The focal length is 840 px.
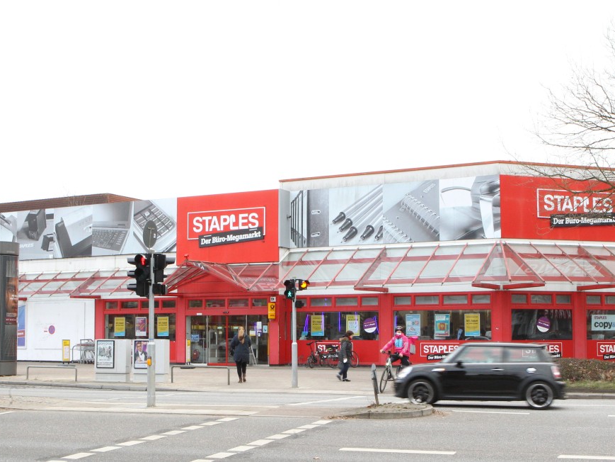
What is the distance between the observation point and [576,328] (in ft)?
101

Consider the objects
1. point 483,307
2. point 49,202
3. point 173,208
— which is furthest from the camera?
point 49,202

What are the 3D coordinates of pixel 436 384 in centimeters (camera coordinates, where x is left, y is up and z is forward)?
(-279, -331, 1805)

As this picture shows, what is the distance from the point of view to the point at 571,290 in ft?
101

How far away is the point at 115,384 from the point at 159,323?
10856mm

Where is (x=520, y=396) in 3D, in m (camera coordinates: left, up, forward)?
(-4.50, -3.49, 17.60)

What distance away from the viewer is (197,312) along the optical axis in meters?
35.6

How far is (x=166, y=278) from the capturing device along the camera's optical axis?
35.1 meters

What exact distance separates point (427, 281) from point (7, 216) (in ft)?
76.1

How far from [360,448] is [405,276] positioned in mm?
19741

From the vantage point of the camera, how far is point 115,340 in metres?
27.2

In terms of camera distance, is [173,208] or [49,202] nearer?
[173,208]

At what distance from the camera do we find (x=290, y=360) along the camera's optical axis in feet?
114

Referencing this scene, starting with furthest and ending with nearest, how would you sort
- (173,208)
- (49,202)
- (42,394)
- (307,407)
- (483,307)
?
(49,202) → (173,208) → (483,307) → (42,394) → (307,407)

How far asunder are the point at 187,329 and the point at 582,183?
56.6ft

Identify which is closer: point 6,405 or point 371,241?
point 6,405

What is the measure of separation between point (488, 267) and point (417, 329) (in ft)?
12.9

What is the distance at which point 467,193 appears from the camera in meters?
32.0

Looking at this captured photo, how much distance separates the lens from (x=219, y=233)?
36050mm

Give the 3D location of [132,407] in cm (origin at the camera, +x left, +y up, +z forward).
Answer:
(388, -392, 1860)

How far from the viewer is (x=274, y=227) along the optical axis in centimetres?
3474

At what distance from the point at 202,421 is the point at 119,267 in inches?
946

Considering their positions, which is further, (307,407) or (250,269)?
(250,269)
